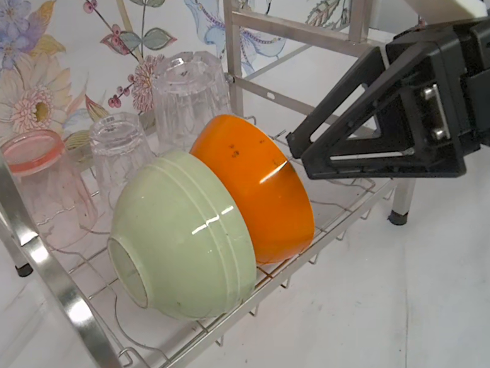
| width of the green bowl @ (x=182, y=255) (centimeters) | 8.9 |
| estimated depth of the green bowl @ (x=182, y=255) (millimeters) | 254 |
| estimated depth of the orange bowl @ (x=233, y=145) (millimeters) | 285 |
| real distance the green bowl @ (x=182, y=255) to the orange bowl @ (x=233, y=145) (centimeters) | 8.1 |
